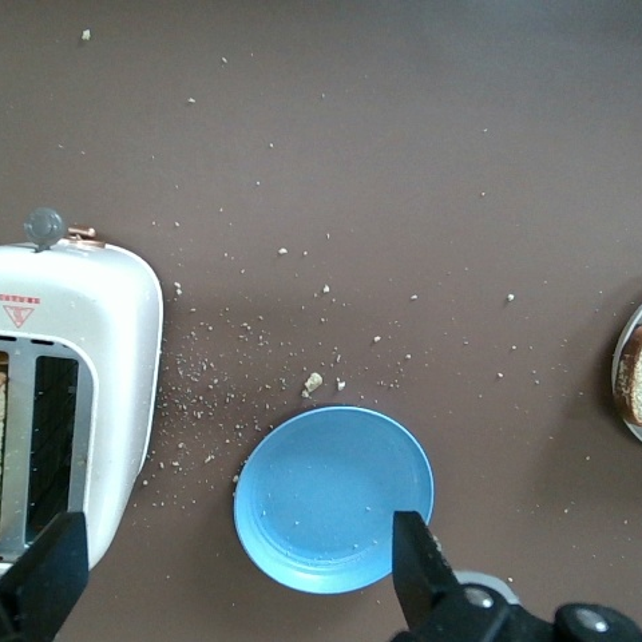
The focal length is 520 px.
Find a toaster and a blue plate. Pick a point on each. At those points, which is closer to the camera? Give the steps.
Toaster: pixel (70, 306), depth ~ 30.6 cm
Blue plate: pixel (321, 487), depth ~ 51.8 cm
Compare the depths: 30.6 < 51.8
Closer to the camera: toaster
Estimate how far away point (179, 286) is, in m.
0.472
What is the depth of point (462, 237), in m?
0.494
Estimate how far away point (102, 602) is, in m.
0.519
